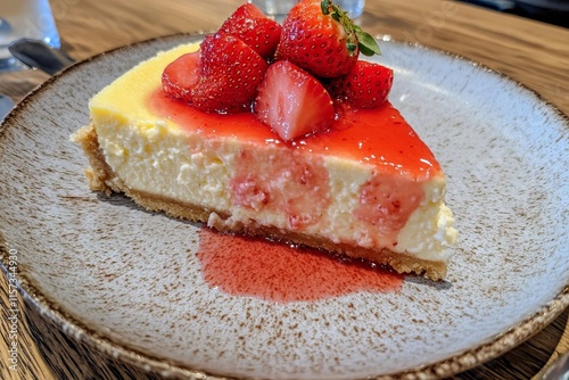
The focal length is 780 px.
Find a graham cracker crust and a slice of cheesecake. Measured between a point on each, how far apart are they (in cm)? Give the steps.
Graham cracker crust: at (219, 217), depth ≈ 24.4 cm
Slice of cheesecake: at (274, 174), depth ≈ 23.3 cm
Gap in the image plane ≈ 2.2 cm
Depth gap = 24.4 - 23.3 = 1.1 cm
Distance = sqrt(gap in the image plane^2 + depth gap^2) = sqrt(2.2^2 + 1.1^2) = 2.5 cm
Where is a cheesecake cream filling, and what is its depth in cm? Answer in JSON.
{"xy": [215, 171], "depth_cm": 23.9}
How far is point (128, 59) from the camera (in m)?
0.30
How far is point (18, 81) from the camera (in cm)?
31.1
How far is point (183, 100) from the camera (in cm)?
24.2
